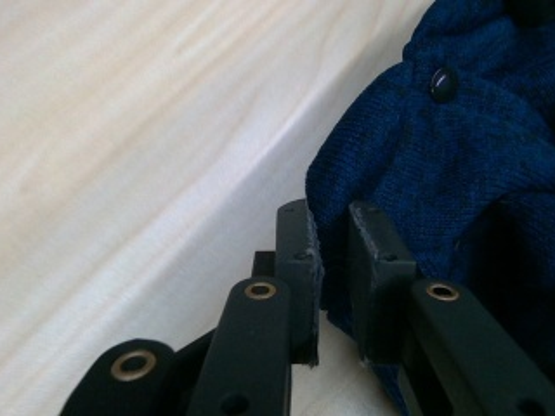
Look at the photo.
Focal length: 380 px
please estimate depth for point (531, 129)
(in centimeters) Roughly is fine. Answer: Estimated at 13 centimeters.
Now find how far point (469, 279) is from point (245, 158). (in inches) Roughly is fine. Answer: Approximately 4 inches.
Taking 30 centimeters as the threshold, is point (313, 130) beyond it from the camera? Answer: No
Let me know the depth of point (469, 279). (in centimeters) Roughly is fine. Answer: It's about 12 centimeters away.
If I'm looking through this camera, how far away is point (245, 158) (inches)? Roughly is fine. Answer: Roughly 7 inches from the viewpoint.
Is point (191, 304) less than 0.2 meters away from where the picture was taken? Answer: Yes
